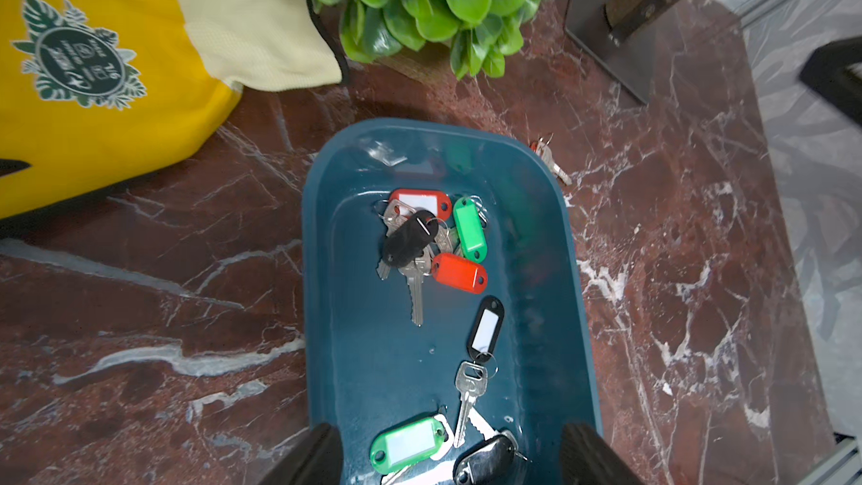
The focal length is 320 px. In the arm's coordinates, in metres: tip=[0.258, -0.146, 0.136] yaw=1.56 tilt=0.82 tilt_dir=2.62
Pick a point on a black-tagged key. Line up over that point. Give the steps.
Black-tagged key: pixel (405, 244)
Spot straight below the gripper: (359, 385)
Offset right in the image ≈ 0.025 m
Offset up in the image ≈ 0.085 m
Image right, in the arm's axes = (cos(yaw), sin(yaw)) = (cos(1.56), sin(1.56)) = (0.011, 1.000)
Image up, in the arm's axes = (-sin(yaw), cos(yaw)) = (-1.000, 0.011)
Move = offset right × image right + offset up × image up = 0.025 × (0.011, 1.000) + 0.085 × (-1.000, 0.011) = (-0.085, 0.026) m
Target = tip + move = (0.258, -0.146) + (-0.085, 0.026) = (0.173, -0.120) m
Length of the move = √((-0.085)² + 0.026²) = 0.089 m
Lined up before the move (within 0.02 m)? 0.089 ≥ 0.02, so no
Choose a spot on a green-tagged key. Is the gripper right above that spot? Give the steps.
Green-tagged key: pixel (469, 228)
Spot straight below the gripper: (359, 385)
Offset right in the image ≈ 0.076 m
Offset up in the image ≈ 0.103 m
Image right, in the arm's axes = (cos(yaw), sin(yaw)) = (cos(1.56), sin(1.56)) = (0.011, 1.000)
Image up, in the arm's axes = (-sin(yaw), cos(yaw)) = (-1.000, 0.011)
Move = offset right × image right + offset up × image up = 0.076 × (0.011, 1.000) + 0.103 × (-1.000, 0.011) = (-0.102, 0.077) m
Target = tip + move = (0.258, -0.146) + (-0.102, 0.077) = (0.156, -0.069) m
Length of the move = √((-0.102)² + 0.077²) = 0.128 m
Lined up (within 0.02 m)? 0.128 ≥ 0.02, so no
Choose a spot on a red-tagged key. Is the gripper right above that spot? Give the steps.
Red-tagged key: pixel (456, 272)
Spot straight below the gripper: (359, 385)
Offset right in the image ≈ 0.065 m
Offset up in the image ≈ 0.070 m
Image right, in the arm's axes = (cos(yaw), sin(yaw)) = (cos(1.56), sin(1.56)) = (0.011, 1.000)
Image up, in the arm's axes = (-sin(yaw), cos(yaw)) = (-1.000, 0.011)
Move = offset right × image right + offset up × image up = 0.065 × (0.011, 1.000) + 0.070 × (-1.000, 0.011) = (-0.069, 0.066) m
Target = tip + move = (0.258, -0.146) + (-0.069, 0.066) = (0.189, -0.080) m
Length of the move = √((-0.069)² + 0.066²) = 0.095 m
Lined up (within 0.02 m)? 0.095 ≥ 0.02, so no
